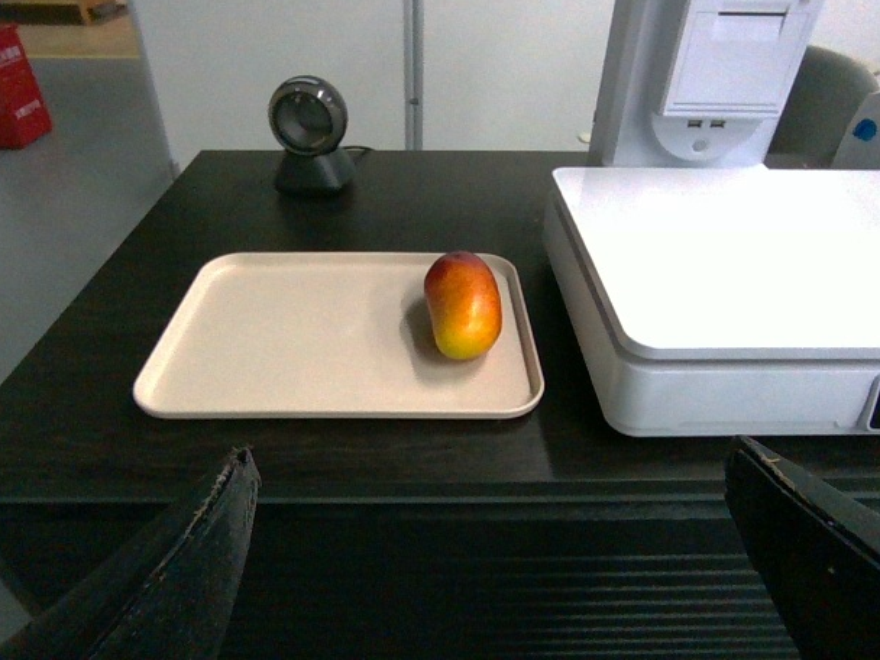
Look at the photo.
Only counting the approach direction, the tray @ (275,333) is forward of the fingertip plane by 34.2 centimeters.
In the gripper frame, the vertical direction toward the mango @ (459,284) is down.
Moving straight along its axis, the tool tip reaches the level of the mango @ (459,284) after 33.0 centimeters.
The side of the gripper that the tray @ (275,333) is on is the left.
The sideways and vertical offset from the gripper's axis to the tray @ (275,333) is 14.2 centimeters left and 18.5 centimeters down.
